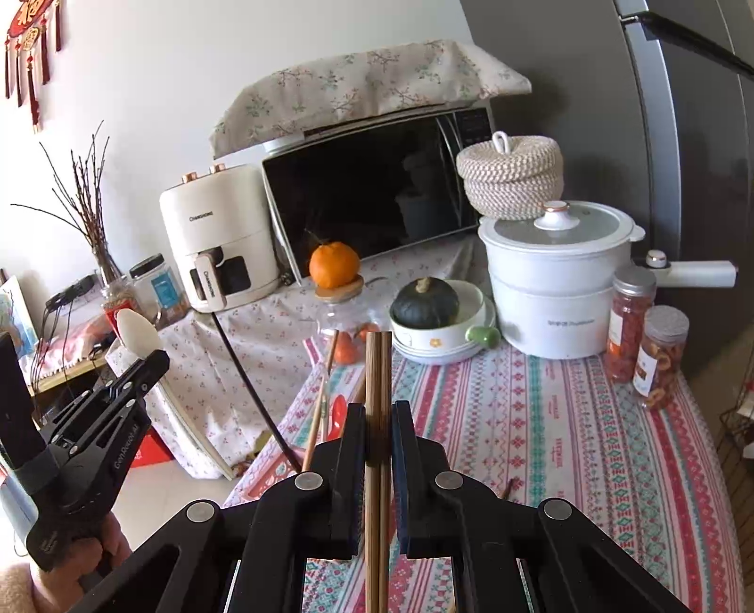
Operator: hey which is further back, the white spoon at [140, 337] or the squash at [428, 303]
a) the white spoon b) the squash
Robot: b)
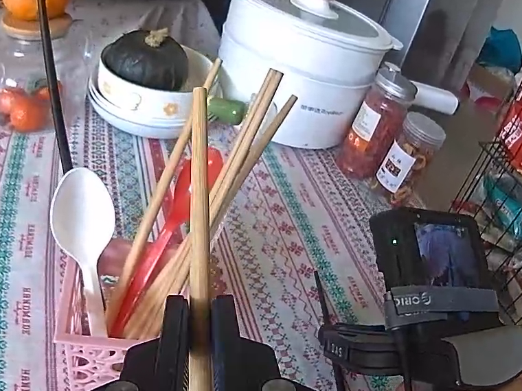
Operator: hey which is further back, the white pot at [325, 49] or the white spoon at [82, 210]
a) the white spoon b) the white pot
Robot: b)
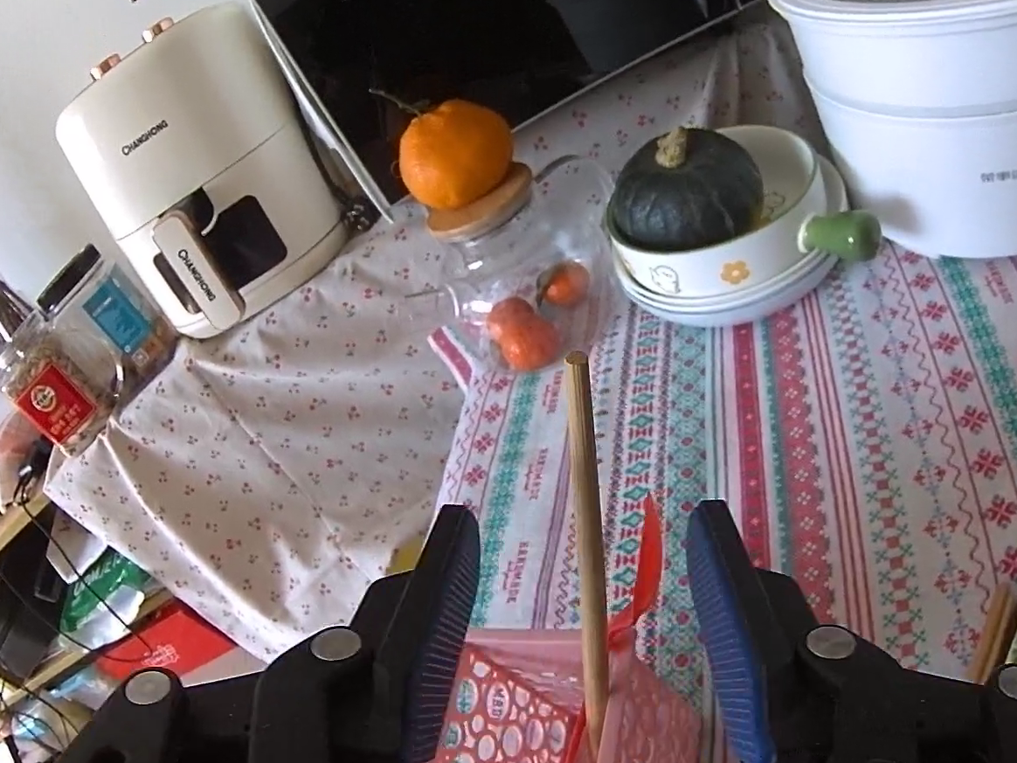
Operator: hey which is further back, the white pot at [1006, 183] or the dark green squash at [691, 188]
a) the dark green squash b) the white pot
Robot: a)
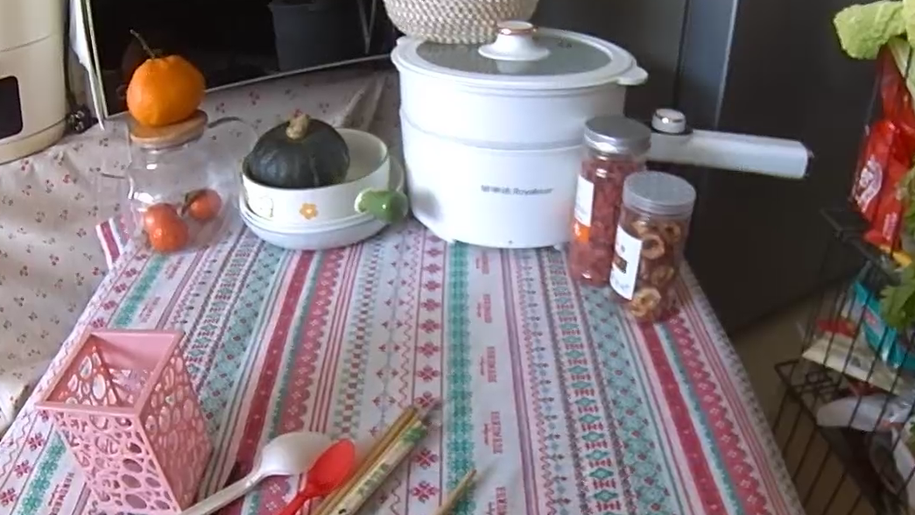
Operator: hey which is further back, the red spoon at [333, 467] or the squash at [299, 154]
a) the red spoon b) the squash
Robot: b)
